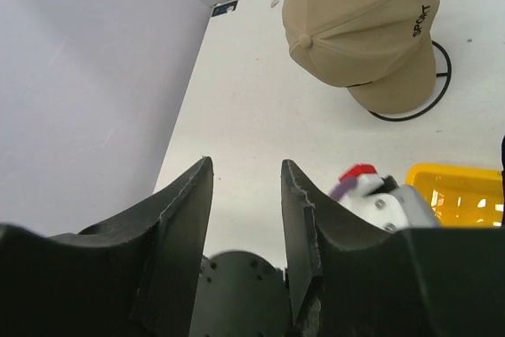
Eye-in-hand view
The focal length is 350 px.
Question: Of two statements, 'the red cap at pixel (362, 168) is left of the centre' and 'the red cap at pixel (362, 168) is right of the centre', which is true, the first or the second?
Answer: The second

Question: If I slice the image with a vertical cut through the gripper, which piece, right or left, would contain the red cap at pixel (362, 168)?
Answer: Right

